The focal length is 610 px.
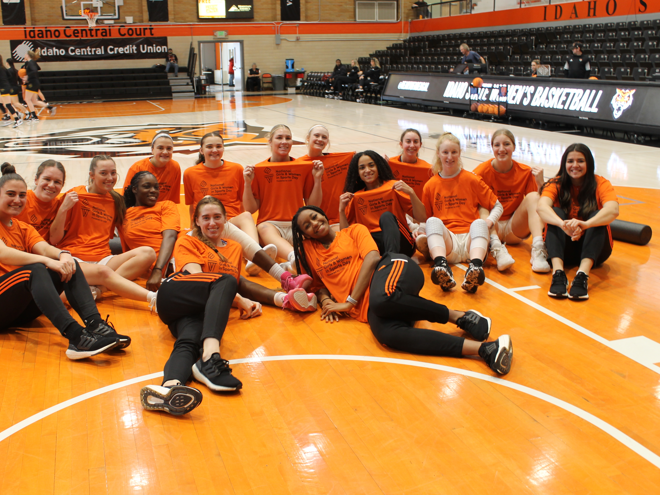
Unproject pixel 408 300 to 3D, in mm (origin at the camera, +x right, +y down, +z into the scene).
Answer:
(439, 296, 3409)

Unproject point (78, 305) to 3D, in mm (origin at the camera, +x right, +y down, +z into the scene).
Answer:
(-1455, 338, 3490)

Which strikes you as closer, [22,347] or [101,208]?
[22,347]

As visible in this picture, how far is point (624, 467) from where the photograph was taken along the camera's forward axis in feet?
8.07

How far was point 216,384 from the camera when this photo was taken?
3063 millimetres

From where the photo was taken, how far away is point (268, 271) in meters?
4.61

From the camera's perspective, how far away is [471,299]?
4.37 metres

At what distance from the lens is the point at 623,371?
3252mm

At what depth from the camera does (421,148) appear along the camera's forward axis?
36.1 feet

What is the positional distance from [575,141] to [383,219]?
26.9 ft

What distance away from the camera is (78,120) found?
16.7 meters

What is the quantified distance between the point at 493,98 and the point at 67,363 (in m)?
13.6

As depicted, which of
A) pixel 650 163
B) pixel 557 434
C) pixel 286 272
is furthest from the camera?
pixel 650 163

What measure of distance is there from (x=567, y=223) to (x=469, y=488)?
265 centimetres

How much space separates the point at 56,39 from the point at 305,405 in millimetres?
27219

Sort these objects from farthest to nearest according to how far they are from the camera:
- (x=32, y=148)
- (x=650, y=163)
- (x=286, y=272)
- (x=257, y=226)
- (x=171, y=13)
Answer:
(x=171, y=13) > (x=32, y=148) > (x=650, y=163) > (x=257, y=226) > (x=286, y=272)

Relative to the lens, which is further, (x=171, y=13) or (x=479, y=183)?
(x=171, y=13)

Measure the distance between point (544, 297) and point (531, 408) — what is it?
1594 mm

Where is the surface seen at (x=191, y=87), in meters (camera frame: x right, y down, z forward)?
(-6.06, -7.02, 26.58)

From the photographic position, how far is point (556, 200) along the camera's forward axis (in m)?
4.81

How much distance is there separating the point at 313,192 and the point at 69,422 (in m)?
2.83

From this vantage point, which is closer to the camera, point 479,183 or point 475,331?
point 475,331

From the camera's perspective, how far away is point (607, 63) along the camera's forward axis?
14.6m
